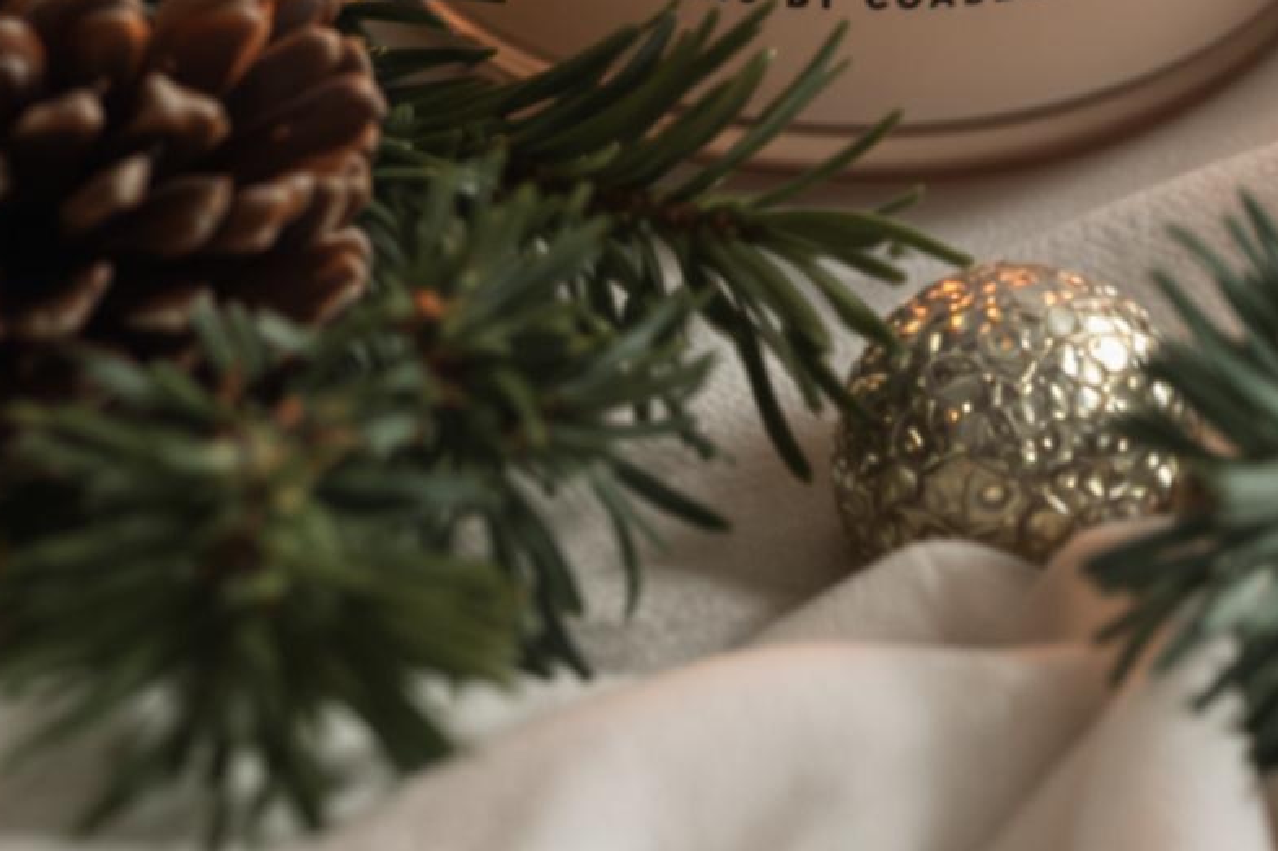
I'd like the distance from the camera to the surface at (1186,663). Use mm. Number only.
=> 418
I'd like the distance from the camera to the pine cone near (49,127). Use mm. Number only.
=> 416
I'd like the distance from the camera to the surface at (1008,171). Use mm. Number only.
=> 502
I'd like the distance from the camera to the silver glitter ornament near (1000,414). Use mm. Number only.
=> 446
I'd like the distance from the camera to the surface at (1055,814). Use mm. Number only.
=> 420
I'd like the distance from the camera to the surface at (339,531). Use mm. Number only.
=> 406
